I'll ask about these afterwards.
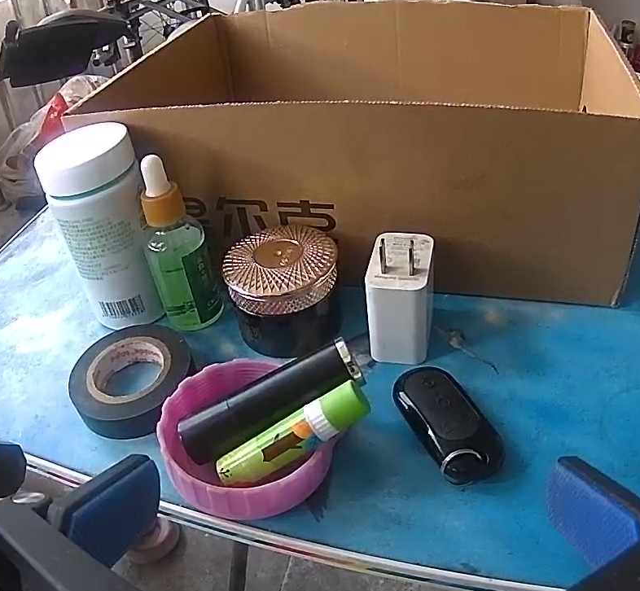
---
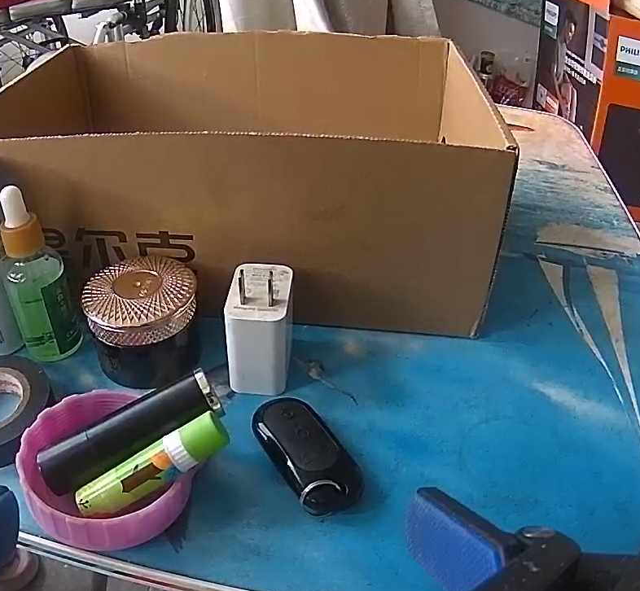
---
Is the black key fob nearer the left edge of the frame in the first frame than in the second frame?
no

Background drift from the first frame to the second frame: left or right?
left

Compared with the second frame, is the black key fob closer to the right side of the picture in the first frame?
yes

